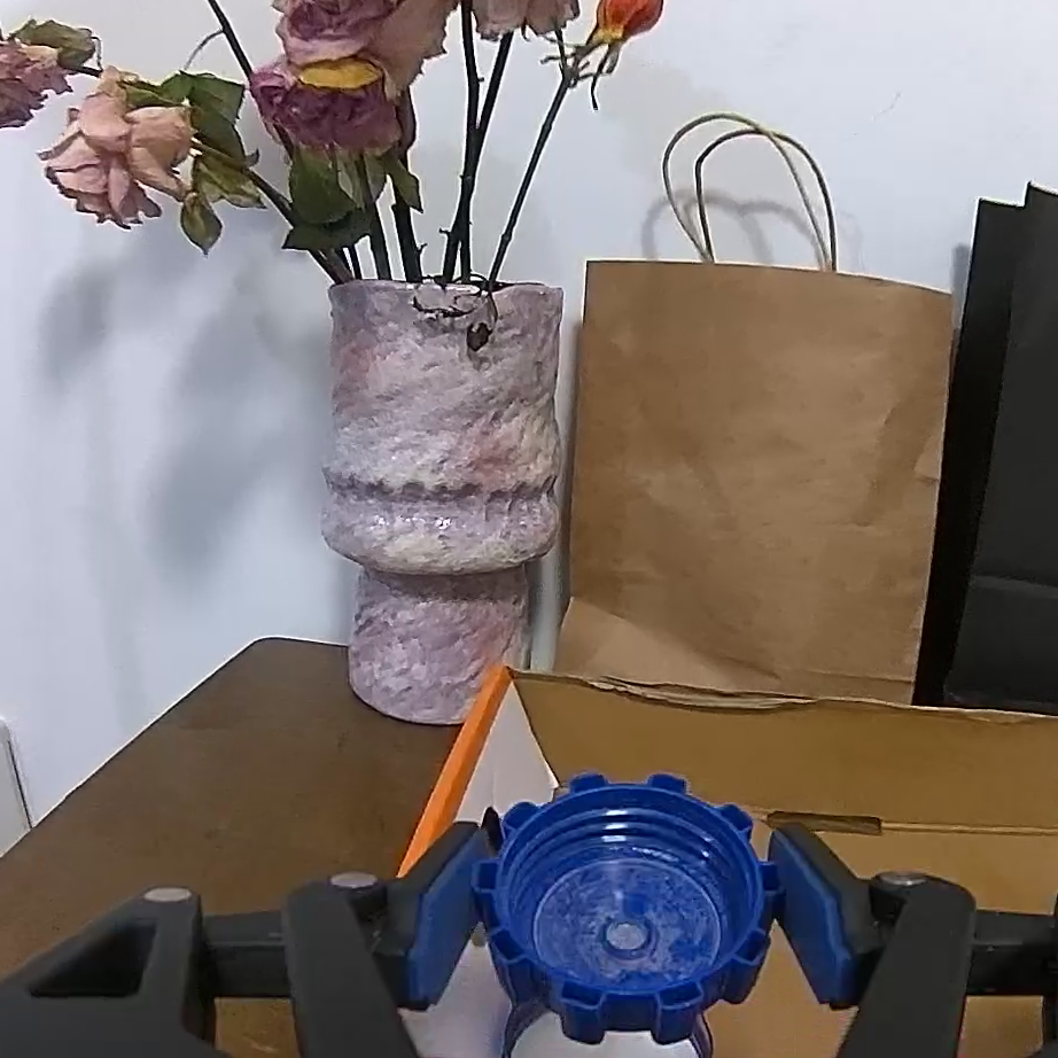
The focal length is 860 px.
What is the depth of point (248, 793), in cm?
39.1
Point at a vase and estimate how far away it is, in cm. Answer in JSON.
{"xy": [442, 464], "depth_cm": 40.7}
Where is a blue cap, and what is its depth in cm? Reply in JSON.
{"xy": [627, 904], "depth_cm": 14.5}
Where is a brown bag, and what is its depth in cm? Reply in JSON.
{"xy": [754, 417], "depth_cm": 44.7}
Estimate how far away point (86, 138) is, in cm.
26.9
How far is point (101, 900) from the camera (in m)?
0.302
